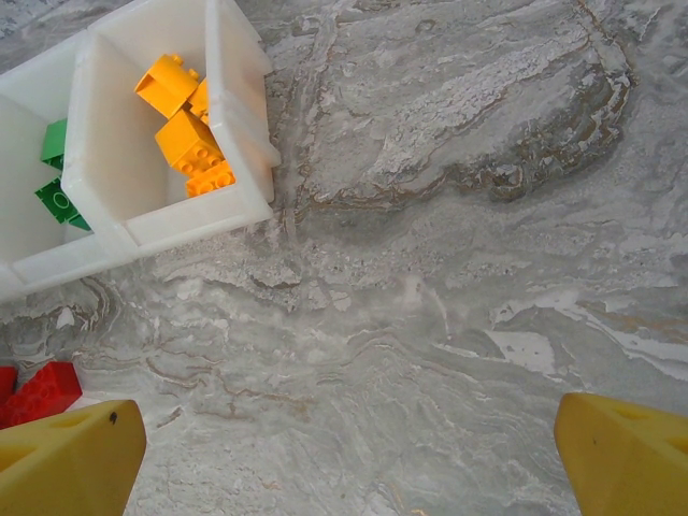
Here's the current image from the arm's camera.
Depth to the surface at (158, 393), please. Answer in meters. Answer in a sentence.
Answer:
Relative to the camera, the surface at (158, 393) sits at a depth of 0.301 m.
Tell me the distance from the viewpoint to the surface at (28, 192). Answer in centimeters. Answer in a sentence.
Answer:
The camera sees the surface at (28, 192) at a depth of 36.4 cm.
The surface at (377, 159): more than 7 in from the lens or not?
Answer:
Yes.
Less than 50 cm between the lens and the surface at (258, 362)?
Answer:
Yes.
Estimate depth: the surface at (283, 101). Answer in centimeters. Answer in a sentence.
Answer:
The distance between the lens and the surface at (283, 101) is 33.4 cm.
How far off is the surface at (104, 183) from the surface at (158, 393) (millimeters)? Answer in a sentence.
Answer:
The distance separating the surface at (158, 393) and the surface at (104, 183) is roughly 155 mm.
